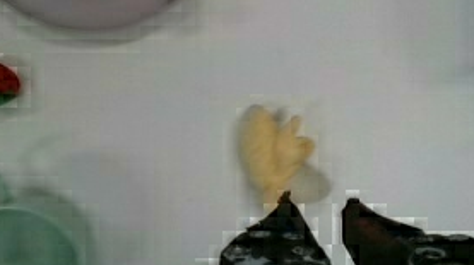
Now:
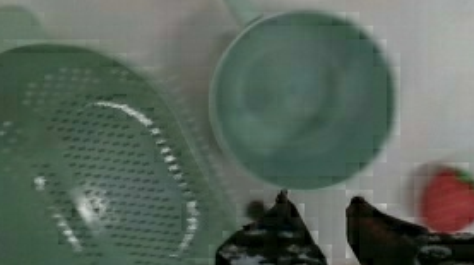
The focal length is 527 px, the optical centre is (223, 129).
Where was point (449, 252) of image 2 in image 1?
on the gripper
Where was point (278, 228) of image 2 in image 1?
on the gripper
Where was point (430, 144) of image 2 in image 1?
out of view
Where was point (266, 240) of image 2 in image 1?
on the gripper
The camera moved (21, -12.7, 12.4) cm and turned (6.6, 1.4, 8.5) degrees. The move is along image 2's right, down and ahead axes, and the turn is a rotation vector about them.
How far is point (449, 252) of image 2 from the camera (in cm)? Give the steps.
In image 1: it moves with the camera, so can't triangulate
Depth ≈ 12.4 cm
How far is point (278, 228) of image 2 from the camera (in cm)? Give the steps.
In image 1: it moves with the camera, so can't triangulate
Depth ≈ 13.8 cm
